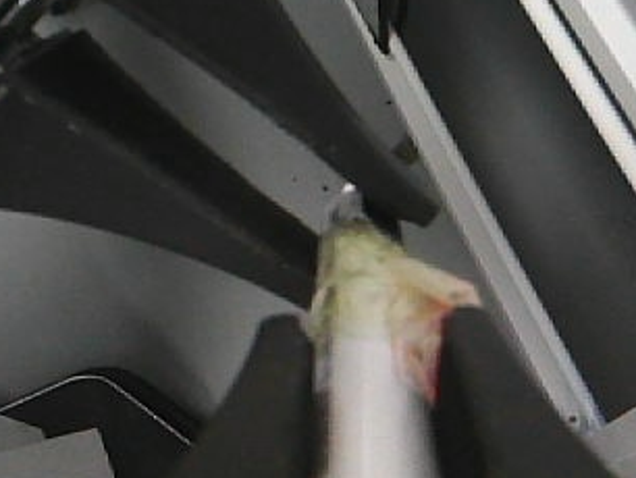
The point at x=161, y=391 appears at a camera distance of 114cm.
The distance from the camera to the point at x=331, y=333 is 11cm.
The point at x=17, y=169 sits 16cm from the camera.
The distance between the lens and the point at x=518, y=474 is 8cm.
